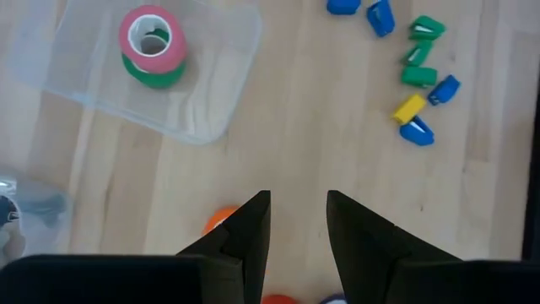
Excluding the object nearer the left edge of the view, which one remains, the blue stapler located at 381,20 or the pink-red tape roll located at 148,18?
The blue stapler.
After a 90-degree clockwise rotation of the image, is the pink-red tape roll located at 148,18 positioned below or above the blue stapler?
Above.
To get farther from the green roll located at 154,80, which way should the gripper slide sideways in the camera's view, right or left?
Right.
